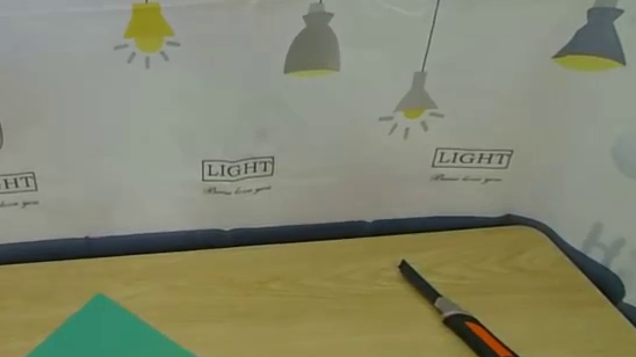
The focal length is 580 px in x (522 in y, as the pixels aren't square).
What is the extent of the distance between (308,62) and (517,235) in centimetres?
39.4

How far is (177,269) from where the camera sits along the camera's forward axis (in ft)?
2.379

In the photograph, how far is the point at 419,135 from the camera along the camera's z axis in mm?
769

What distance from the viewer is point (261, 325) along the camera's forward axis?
672 mm

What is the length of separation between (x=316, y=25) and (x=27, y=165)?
0.376 meters

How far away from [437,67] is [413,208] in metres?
0.223

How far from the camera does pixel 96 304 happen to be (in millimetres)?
658

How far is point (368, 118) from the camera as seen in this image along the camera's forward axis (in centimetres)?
73.2

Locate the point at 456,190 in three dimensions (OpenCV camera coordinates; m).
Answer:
(0.168, 0.012, 0.831)

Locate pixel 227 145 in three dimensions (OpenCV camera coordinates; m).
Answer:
(-0.106, -0.043, 0.698)

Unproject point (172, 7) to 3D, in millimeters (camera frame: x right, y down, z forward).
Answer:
(-144, -194, 568)

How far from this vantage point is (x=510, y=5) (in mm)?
668

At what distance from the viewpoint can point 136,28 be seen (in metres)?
0.562

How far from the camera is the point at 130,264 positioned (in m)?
0.719

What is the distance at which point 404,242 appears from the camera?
0.845m
